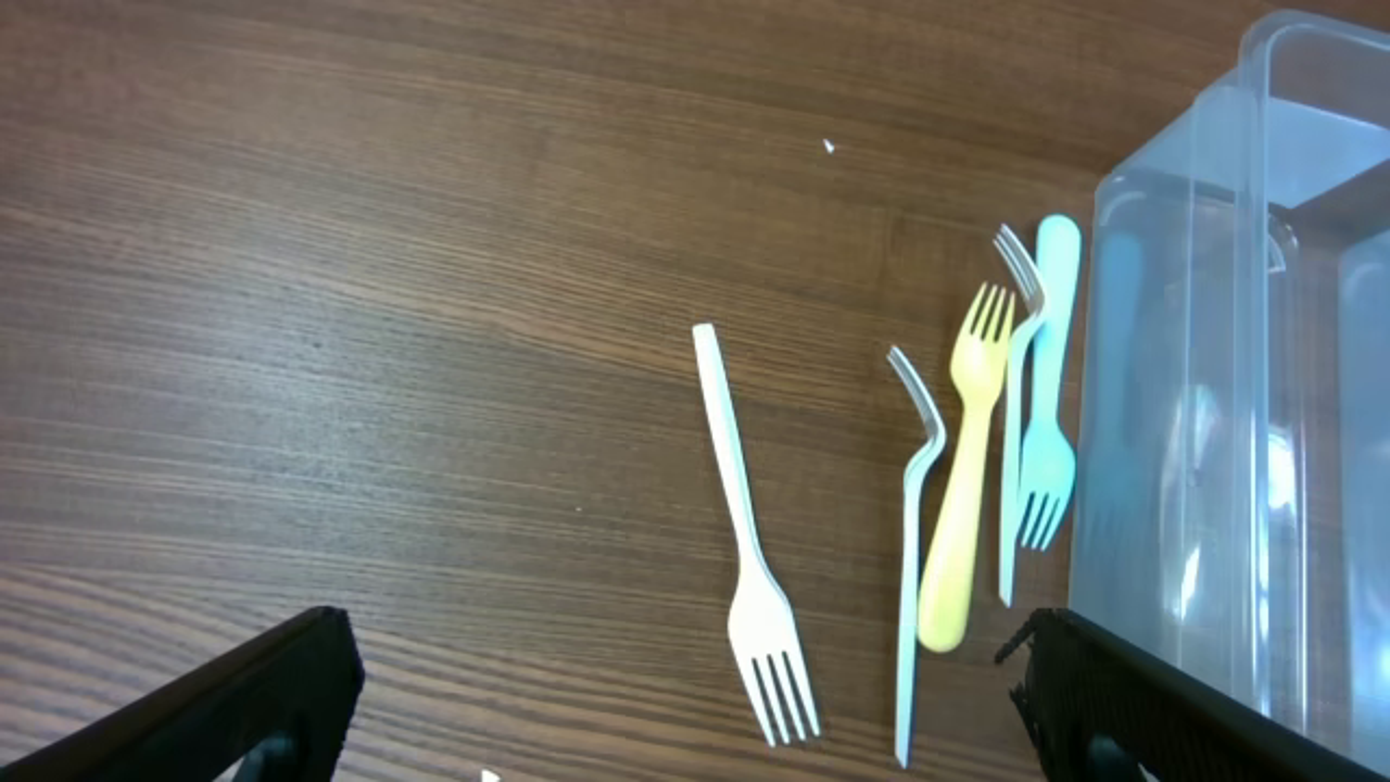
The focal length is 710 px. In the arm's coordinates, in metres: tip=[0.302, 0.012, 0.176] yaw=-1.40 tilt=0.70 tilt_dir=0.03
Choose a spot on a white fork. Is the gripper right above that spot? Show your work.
White fork: pixel (765, 641)
Going straight down, the gripper lands at: (633, 589)
Error right in the picture ≈ 0.052 m
Error up in the picture ≈ -0.020 m
Picture right, in the arm's axes = (cos(yaw), sin(yaw)) = (cos(-1.40), sin(-1.40)) = (0.170, -0.985)
Picture up, in the arm's axes = (-sin(yaw), cos(yaw)) = (0.985, 0.170)
Move = error right × picture right + error up × picture up = 0.052 × (0.170, -0.985) + (-0.020) × (0.985, 0.170) = (-0.011, -0.055) m
Goal = tip + move = (0.302, 0.012) + (-0.011, -0.055) = (0.291, -0.043) m
Length of the move = √((-0.011)² + (-0.055)²) = 0.056 m
Lined up (within 0.02 m)? 0.056 ≥ 0.02, so no
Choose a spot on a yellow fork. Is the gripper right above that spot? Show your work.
Yellow fork: pixel (982, 344)
Going straight down, the gripper lands at: (633, 589)
Error right in the picture ≈ 0.154 m
Error up in the picture ≈ 0.107 m
Picture right, in the arm's axes = (cos(yaw), sin(yaw)) = (cos(-1.40), sin(-1.40)) = (0.170, -0.985)
Picture up, in the arm's axes = (-sin(yaw), cos(yaw)) = (0.985, 0.170)
Move = error right × picture right + error up × picture up = 0.154 × (0.170, -0.985) + 0.107 × (0.985, 0.170) = (0.132, -0.133) m
Goal = tip + move = (0.302, 0.012) + (0.132, -0.133) = (0.434, -0.121) m
Length of the move = √(0.132² + (-0.133)²) = 0.187 m
Lined up (within 0.02 m)? 0.187 ≥ 0.02, so no
